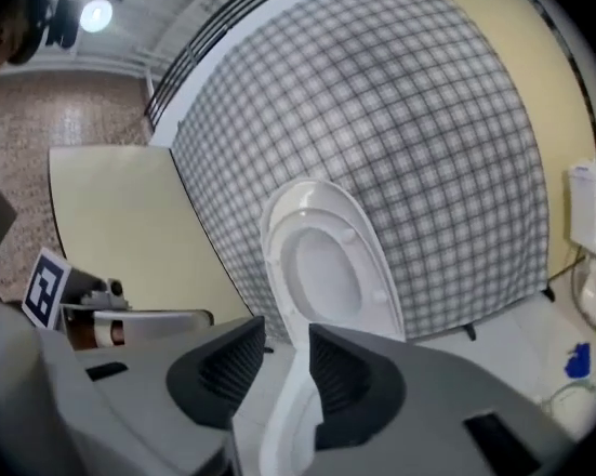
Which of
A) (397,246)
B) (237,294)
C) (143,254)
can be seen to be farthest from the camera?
(237,294)

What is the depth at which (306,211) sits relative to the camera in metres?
0.436

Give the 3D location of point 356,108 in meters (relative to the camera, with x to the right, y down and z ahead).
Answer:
(0.216, -0.457, 0.483)

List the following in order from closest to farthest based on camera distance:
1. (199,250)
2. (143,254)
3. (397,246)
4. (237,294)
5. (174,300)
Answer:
(397,246) → (143,254) → (174,300) → (199,250) → (237,294)

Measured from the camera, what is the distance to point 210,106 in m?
0.663

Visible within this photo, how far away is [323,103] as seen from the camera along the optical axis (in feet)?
1.661

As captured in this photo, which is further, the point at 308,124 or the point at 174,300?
the point at 174,300

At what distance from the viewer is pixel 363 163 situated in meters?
0.545

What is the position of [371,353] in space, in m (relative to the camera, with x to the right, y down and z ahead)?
(0.035, 0.052, 0.063)

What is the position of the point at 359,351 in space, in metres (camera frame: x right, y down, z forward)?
(0.030, 0.052, 0.065)

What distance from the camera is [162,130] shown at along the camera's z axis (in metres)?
1.680

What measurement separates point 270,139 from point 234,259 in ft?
2.558

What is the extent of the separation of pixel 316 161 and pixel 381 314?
21.99 inches

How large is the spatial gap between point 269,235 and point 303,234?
0.341 ft

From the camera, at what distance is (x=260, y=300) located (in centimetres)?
108.8

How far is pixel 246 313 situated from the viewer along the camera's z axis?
1.183 metres

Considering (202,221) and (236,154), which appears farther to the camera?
(202,221)

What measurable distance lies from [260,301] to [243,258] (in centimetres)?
35.3

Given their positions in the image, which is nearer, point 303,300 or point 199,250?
point 303,300

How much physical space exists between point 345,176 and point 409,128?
0.291 m

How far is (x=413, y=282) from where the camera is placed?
621mm

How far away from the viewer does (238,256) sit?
1018mm

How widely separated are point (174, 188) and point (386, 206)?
1274 millimetres
